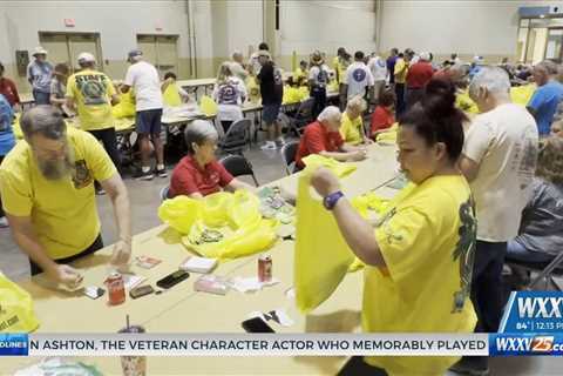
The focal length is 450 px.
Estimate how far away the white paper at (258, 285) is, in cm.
190.1
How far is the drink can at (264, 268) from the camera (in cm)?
192.1
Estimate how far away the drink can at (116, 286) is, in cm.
174.2
